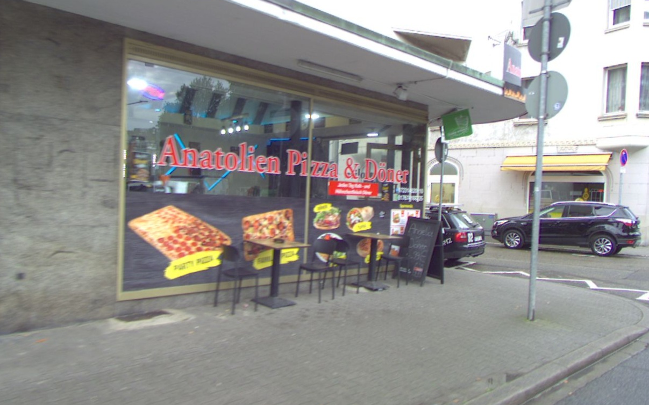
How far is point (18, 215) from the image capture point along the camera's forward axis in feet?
15.2

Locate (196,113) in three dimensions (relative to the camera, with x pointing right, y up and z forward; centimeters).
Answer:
(-272, 182, 1108)

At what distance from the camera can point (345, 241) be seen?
8.17 meters

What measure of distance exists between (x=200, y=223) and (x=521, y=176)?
20.3m

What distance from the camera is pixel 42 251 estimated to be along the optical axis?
4.81m

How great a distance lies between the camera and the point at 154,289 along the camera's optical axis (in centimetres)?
567

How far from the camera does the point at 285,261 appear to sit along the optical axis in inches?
283

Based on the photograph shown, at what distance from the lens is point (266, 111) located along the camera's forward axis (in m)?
12.2

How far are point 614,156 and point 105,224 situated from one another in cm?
2139

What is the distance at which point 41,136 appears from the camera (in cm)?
476

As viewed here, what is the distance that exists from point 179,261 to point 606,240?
1610 centimetres

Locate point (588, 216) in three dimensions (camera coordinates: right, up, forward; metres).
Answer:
(8.44, -0.46, 18.55)

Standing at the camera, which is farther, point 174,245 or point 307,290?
point 307,290

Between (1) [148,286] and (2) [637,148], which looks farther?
(2) [637,148]

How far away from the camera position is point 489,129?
81.3ft

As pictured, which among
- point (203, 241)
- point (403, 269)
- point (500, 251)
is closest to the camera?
point (203, 241)

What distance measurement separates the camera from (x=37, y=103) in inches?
187

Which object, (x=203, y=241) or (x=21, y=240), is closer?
(x=21, y=240)

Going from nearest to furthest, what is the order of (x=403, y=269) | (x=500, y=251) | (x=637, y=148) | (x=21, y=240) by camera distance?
(x=21, y=240) < (x=403, y=269) < (x=500, y=251) < (x=637, y=148)

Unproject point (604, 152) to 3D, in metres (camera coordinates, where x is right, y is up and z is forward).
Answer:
(10.55, 1.83, 21.97)

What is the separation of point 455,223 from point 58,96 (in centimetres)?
1101

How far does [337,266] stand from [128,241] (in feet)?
11.2

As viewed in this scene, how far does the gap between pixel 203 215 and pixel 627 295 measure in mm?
7909
